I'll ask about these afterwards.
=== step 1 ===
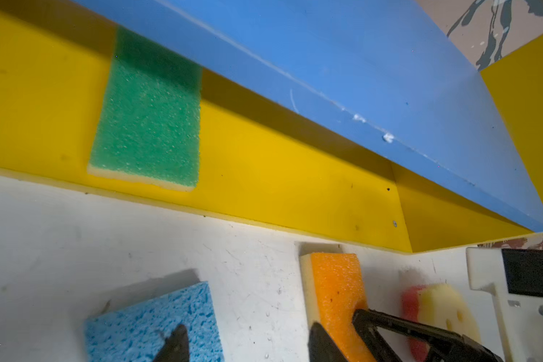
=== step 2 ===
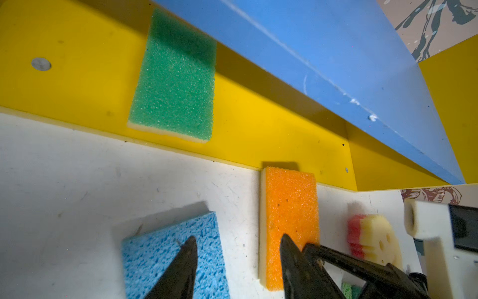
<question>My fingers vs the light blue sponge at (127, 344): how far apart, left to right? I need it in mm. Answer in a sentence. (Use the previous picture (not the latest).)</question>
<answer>Taken left-right from the claw, the light blue sponge at (127, 344) is located 68 millimeters left.</answer>
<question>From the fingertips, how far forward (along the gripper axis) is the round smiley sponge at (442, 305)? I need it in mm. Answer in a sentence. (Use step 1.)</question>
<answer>In the gripper's forward direction, the gap from the tips to the round smiley sponge at (442, 305) measures 140 millimeters.</answer>
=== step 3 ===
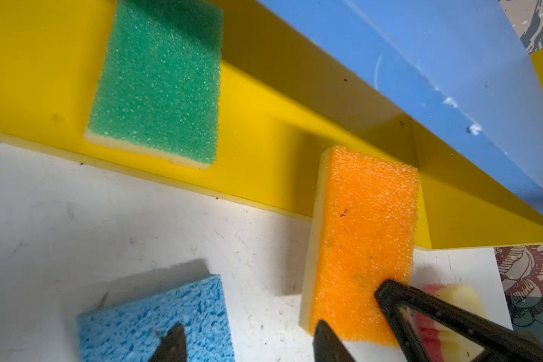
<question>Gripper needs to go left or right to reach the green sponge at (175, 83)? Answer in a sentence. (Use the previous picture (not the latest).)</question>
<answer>The green sponge at (175, 83) is positioned to the gripper's left.</answer>
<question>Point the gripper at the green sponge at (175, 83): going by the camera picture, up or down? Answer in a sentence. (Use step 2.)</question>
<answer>To face the green sponge at (175, 83) head-on, the arm should shift in its camera frame up.</answer>
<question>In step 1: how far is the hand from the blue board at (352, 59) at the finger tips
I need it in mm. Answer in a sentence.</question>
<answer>From the fingertips, the distance to the blue board at (352, 59) comes to 125 millimeters.</answer>
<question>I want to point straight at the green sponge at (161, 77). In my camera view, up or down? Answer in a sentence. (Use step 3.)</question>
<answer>Per the wrist feed, pointing the jaws at the green sponge at (161, 77) needs a move up.</answer>
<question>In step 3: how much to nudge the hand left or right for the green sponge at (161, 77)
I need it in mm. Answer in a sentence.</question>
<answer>The off-center distance of the green sponge at (161, 77) from the gripper centerline is 49 millimeters left.</answer>
